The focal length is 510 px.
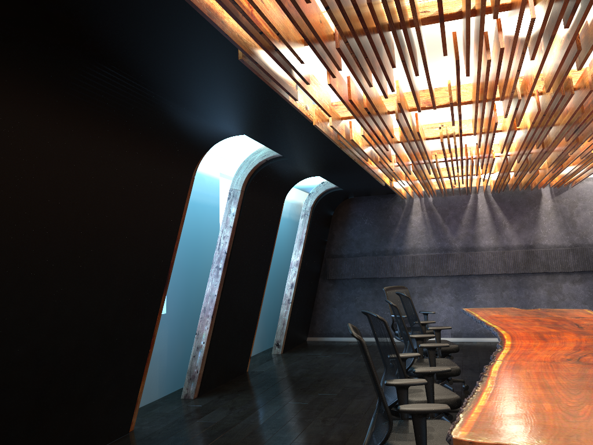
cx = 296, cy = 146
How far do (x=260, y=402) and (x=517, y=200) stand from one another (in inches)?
266

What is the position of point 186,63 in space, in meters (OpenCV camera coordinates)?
(-0.78, -0.59, 3.59)

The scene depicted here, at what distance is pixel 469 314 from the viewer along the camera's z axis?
7501mm

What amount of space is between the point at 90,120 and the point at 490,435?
340 cm

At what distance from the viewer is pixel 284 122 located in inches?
202

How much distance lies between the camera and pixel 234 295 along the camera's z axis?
7.19 meters

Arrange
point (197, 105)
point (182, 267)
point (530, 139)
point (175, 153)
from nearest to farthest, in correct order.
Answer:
point (197, 105), point (175, 153), point (530, 139), point (182, 267)

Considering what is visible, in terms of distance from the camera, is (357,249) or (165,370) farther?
(357,249)

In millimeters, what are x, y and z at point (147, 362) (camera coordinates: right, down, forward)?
(-1586, 2306, 5422)

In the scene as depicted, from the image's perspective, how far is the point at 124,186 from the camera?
15.1ft

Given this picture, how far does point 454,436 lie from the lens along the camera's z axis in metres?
2.38

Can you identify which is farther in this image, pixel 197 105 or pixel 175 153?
pixel 175 153

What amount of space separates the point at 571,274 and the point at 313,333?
5.37 metres

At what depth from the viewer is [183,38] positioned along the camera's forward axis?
10.5ft

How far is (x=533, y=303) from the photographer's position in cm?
992

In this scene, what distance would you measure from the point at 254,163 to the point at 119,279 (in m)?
2.66

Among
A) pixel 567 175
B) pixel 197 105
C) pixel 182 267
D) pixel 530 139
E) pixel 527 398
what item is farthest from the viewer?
pixel 567 175

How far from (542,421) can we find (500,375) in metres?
1.08

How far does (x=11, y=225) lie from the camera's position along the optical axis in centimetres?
353

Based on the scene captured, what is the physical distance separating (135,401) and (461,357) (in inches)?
220

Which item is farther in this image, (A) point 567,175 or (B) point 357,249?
(B) point 357,249

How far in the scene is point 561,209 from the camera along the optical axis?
398 inches

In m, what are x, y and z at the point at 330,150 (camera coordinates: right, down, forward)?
(0.43, 0.06, 6.51)
